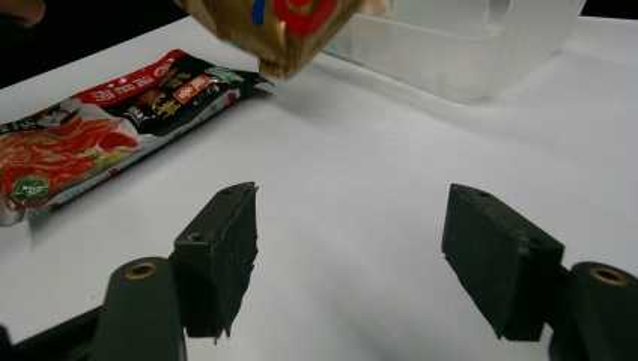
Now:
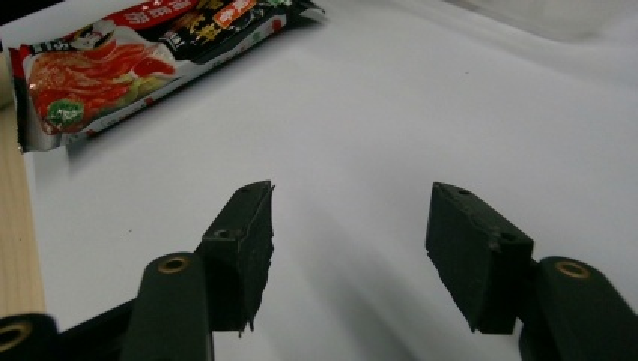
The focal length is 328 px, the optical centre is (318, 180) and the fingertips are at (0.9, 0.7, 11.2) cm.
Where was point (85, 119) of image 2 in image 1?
[50, 193]
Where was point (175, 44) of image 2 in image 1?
[138, 119]
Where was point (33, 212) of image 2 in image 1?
out of view
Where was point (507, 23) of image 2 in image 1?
[423, 90]
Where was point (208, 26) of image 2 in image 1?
[168, 102]
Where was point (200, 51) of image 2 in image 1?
[161, 125]
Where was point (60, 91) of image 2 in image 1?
[26, 168]
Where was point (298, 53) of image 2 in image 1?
[252, 121]
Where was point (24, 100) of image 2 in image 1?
out of view
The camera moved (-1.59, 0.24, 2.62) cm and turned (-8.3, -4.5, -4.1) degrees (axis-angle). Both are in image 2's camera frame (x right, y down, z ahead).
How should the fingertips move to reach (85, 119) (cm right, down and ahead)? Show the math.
In image 1: (50, 193)
Lens distortion: small
Without the rotation = (50, 193) rotated by (8.3, 4.5, 4.1) degrees = (90, 129)
Parallax in y = 129 - 119 = 10 px
Pixels from centre = 129 - 180 = -51 px
Depth = (focal length * move down - pixels from centre * move ahead) / parallax = (328 * 0.24 - (-51) * 2.62) / 10 = (78.72 - (-133.62)) / 10 = 212.34 / 10 = 21.2 cm
Right of the camera: about -15.2 cm
Down from the camera: about -4.0 cm
From the fingertips = (right, down, depth) - fingertips = (-15.2, -4.0, 21.2) - (0.9, 0.7, 11.2) = (-16.1, -4.7, 10.0) cm
Would the fingertips close on that exact spot? no
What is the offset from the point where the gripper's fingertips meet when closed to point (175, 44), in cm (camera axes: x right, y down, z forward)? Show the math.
In image 1: (138, 119)
Lens distortion: small
Without the rotation = (138, 119) rotated by (8.3, 4.5, 4.1) degrees = (170, 60)
Parallax in y = 60 - 44 = 16 px
Pixels from centre = 60 - 180 = -120 px
Depth = (focal length * move down - pixels from centre * move ahead) / parallax = (328 * 0.24 - (-120) * 2.62) / 16 = (78.72 - (-314.4)) / 16 = 393.12 / 16 = 24.6 cm
Right of the camera = (x - centre x) * depth / focal length = (175 - 318) * 24.6 / 328 = -10.7 cm
Down from the camera = (y - centre y) * depth / focal length = (44 - 180) * 24.6 / 328 = -10.2 cm
From the fingertips = (right, down, depth) - fingertips = (-10.7, -10.2, 24.6) - (0.9, 0.7, 11.2) = (-11.6, -10.9, 13.4) cm
Would the fingertips close on that exact spot? no
